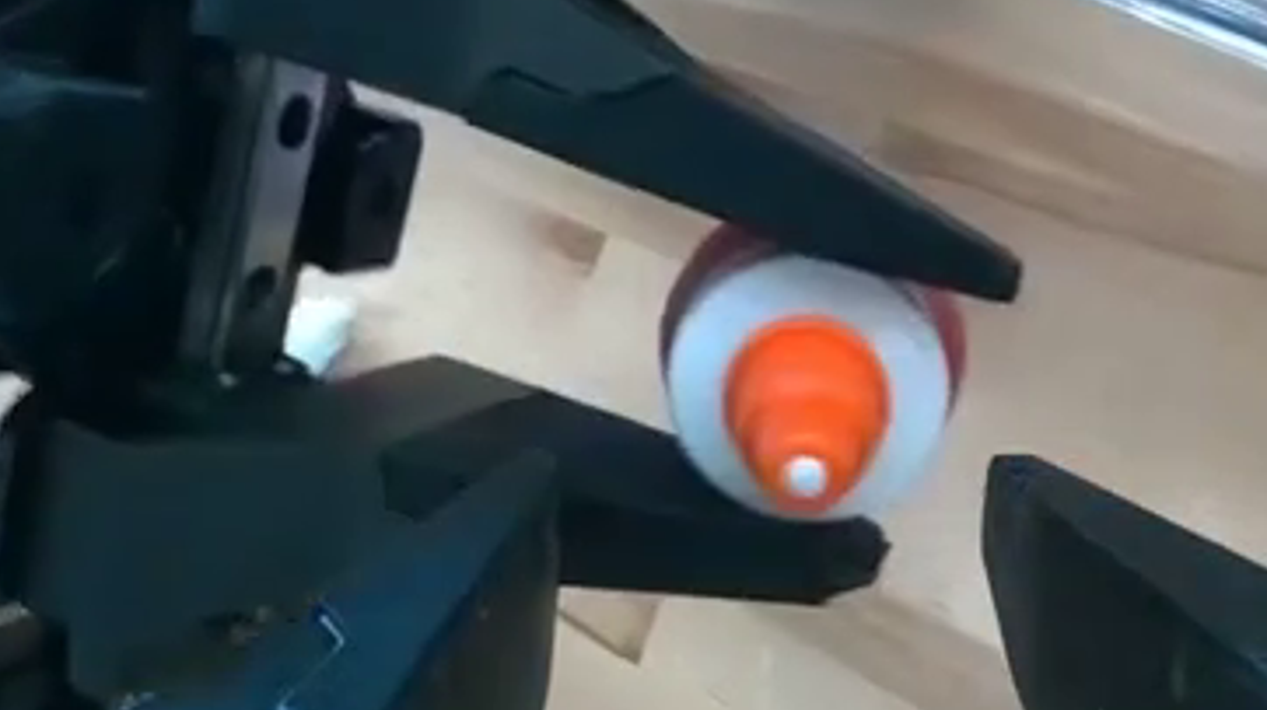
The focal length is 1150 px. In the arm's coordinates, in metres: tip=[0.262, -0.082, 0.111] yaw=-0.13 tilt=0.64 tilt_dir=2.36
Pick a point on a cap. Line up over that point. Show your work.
Cap: at (806, 400)
Going straight down, the gripper lands at: (797, 519)
Gap right in the image ≈ 0.003 m
Gap up in the image ≈ 0.011 m
Image right, in the arm's axes = (cos(yaw), sin(yaw)) = (cos(-0.13), sin(-0.13)) = (0.992, -0.130)
Image up, in the arm's axes = (-sin(yaw), cos(yaw)) = (0.130, 0.992)
Move = gap right × image right + gap up × image up = 0.003 × (0.992, -0.130) + 0.011 × (0.130, 0.992) = (0.004, 0.011) m
Goal = tip + move = (0.262, -0.082) + (0.004, 0.011) = (0.266, -0.071) m
Distance to move = √(0.004² + 0.011²) = 0.012 m
Lined up before the move (within 0.02 m)? 0.012 < 0.02, so yes
